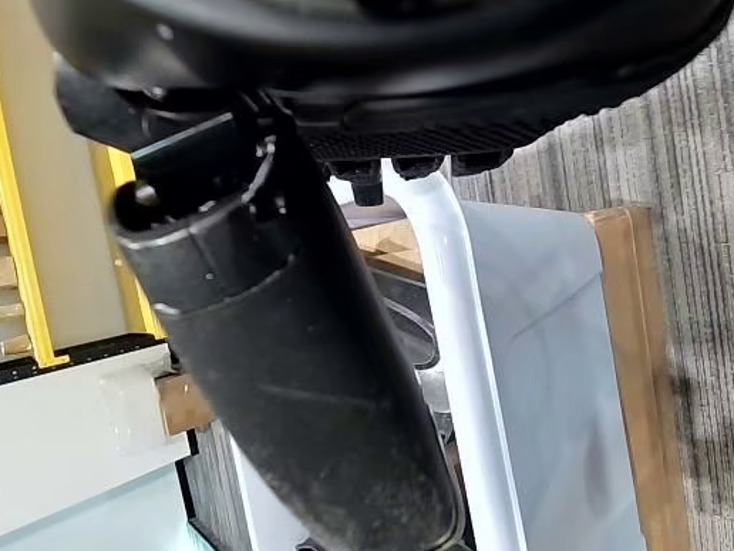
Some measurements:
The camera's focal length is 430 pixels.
The surface at x=332, y=442 is at a depth of 8.2cm.
The direct distance between the surface at x=256, y=359 and the surface at x=633, y=135 works out to 59.0cm.
In the comparison between the surface at x=354, y=452 and the surface at x=650, y=210, the closer to the camera is the surface at x=354, y=452.
The depth of the surface at x=256, y=359 is 7.4cm.
The depth of the surface at x=633, y=135 is 51.7cm.
Comparing the surface at x=714, y=106 with the surface at x=399, y=523, the nearer to the camera is the surface at x=399, y=523.
